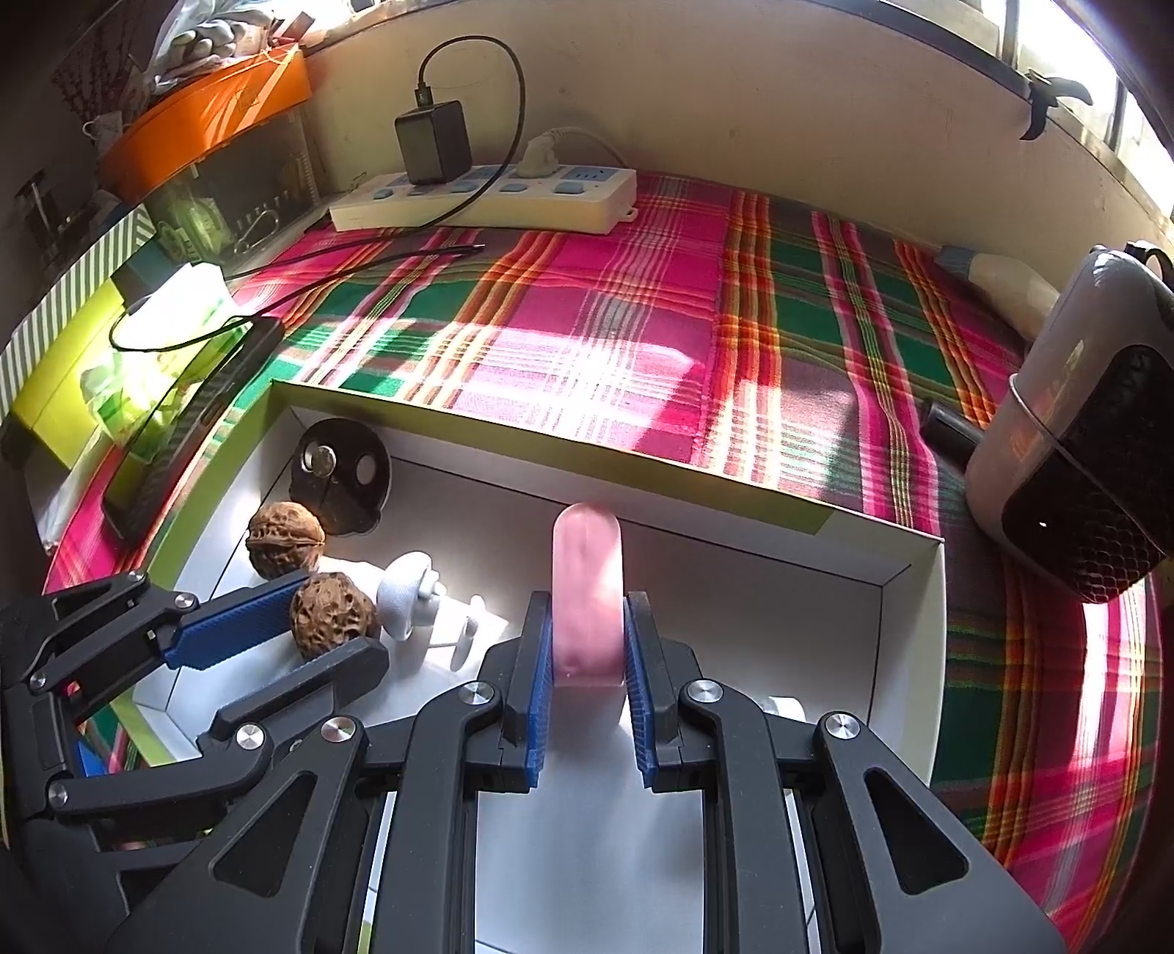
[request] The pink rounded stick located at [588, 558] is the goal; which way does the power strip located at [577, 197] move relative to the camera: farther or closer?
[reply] closer
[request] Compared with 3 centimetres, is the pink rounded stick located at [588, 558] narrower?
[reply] Yes.
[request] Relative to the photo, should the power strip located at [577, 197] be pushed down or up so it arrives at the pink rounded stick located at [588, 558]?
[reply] down
